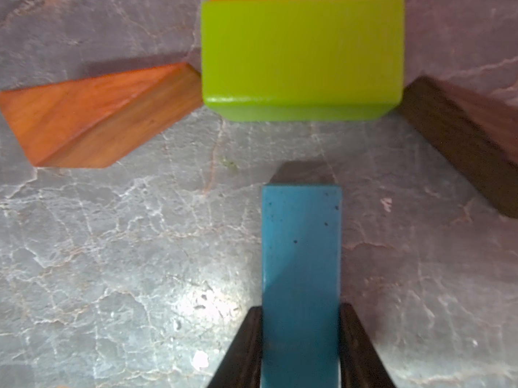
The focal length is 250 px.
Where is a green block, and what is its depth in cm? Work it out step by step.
Pixel: (301, 49)
Opposite edges: (202, 61), (403, 56)
Apparent size = sqrt((403 - 202)^2 + (61 - 56)^2) = 201 px
True size: about 6.0 cm
Distance = focal length * true size / apparent size = 250 * 6.0 / 201 = 7.5 cm
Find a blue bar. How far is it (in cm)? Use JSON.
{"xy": [300, 241], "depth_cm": 9.0}
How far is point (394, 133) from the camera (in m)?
0.10
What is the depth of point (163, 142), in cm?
10.6
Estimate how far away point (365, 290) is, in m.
0.10
